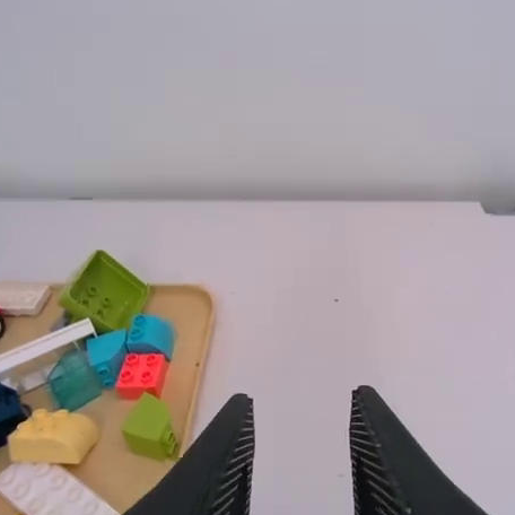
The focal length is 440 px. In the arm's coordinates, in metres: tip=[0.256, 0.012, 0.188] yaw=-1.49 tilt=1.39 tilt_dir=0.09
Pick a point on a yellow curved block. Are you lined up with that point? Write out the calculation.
Yellow curved block: at (52, 436)
Going straight down, the gripper lands: below the picture
Offset right in the picture ≈ -0.174 m
Offset up in the picture ≈ 0.110 m
Picture right, in the arm's axes = (cos(yaw), sin(yaw)) = (cos(-1.49), sin(-1.49)) = (0.081, -0.997)
Picture up, in the arm's axes = (-sin(yaw), cos(yaw)) = (0.997, 0.081)
Move = offset right × picture right + offset up × picture up = -0.174 × (0.081, -0.997) + 0.110 × (0.997, 0.081) = (0.096, 0.182) m
Goal = tip + move = (0.256, 0.012) + (0.096, 0.182) = (0.352, 0.194) m
Distance to move = √(0.096² + 0.182²) = 0.206 m
Lined up (within 0.02 m)? 0.206 ≥ 0.02, so no
